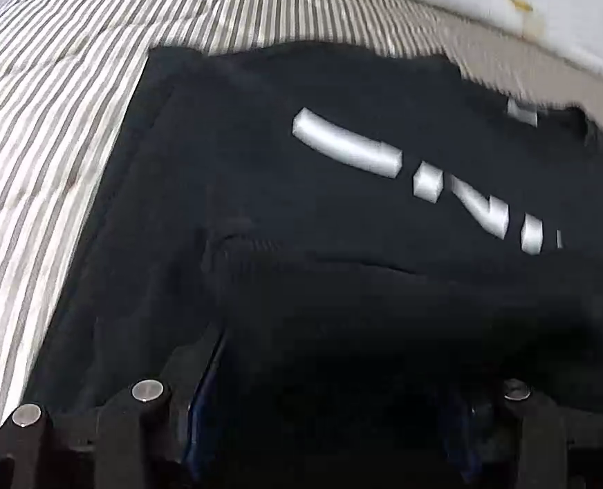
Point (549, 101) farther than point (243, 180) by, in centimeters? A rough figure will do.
17 cm
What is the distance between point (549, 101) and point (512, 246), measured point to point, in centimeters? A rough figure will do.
25 cm
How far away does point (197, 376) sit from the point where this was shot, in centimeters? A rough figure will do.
9 cm
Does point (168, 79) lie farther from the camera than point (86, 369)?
yes
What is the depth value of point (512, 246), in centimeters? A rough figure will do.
20 cm
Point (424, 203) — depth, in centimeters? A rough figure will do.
20 cm
